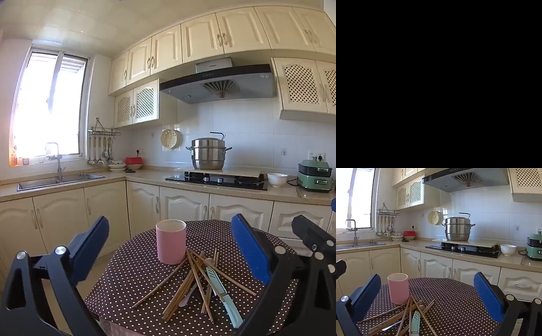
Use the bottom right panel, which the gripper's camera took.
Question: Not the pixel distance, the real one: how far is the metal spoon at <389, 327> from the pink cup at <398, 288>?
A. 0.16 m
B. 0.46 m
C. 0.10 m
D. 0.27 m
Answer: A. 0.16 m

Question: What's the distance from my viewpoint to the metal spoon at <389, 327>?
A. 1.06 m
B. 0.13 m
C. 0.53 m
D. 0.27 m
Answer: D. 0.27 m

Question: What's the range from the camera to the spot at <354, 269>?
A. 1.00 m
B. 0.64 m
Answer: A. 1.00 m

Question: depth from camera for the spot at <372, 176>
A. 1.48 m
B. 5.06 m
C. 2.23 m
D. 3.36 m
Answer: A. 1.48 m

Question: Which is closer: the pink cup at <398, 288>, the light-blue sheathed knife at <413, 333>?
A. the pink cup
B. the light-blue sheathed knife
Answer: B. the light-blue sheathed knife

